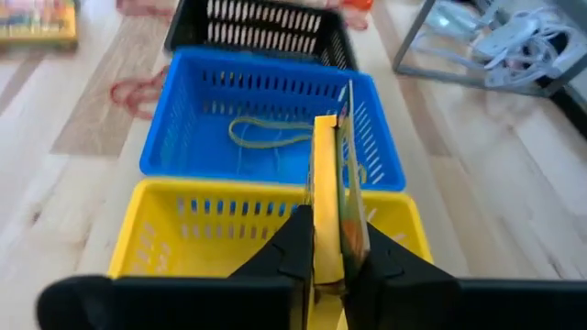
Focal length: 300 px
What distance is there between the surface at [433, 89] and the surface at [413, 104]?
Best guess: 5 centimetres.

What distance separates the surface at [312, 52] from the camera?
Close to 33 centimetres.

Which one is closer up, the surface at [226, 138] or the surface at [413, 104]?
The surface at [226, 138], I think.

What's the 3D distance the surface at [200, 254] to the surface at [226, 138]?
10 centimetres or so.

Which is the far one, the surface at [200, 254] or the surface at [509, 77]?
That's the surface at [509, 77].

